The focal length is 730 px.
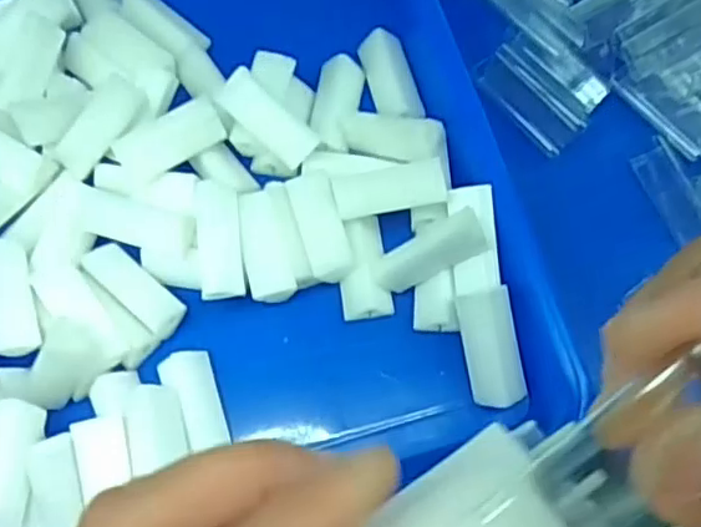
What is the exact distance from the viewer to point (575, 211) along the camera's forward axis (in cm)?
35.2

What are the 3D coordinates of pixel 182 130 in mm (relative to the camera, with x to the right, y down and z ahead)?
(-74, -59, 322)

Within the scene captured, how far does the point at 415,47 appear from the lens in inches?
13.40

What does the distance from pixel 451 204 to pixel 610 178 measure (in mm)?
94

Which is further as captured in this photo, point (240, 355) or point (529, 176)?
point (529, 176)

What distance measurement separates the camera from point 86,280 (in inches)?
11.86

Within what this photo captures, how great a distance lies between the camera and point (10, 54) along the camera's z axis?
0.322m

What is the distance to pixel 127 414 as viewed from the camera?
0.913 ft

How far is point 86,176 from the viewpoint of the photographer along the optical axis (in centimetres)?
32.2

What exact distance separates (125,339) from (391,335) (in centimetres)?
10.8

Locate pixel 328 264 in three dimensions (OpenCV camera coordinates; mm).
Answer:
(-9, 1, 302)

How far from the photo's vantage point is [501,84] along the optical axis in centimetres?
34.9

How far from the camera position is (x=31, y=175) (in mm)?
314

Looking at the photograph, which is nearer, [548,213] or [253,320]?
[253,320]

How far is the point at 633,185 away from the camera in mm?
339

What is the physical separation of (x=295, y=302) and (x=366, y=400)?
0.166 ft

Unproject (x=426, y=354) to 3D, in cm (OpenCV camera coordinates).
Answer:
(3.1, 3.7, 30.1)

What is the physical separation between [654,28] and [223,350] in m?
0.244

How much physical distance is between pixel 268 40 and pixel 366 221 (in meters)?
0.113

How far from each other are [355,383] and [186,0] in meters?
0.206
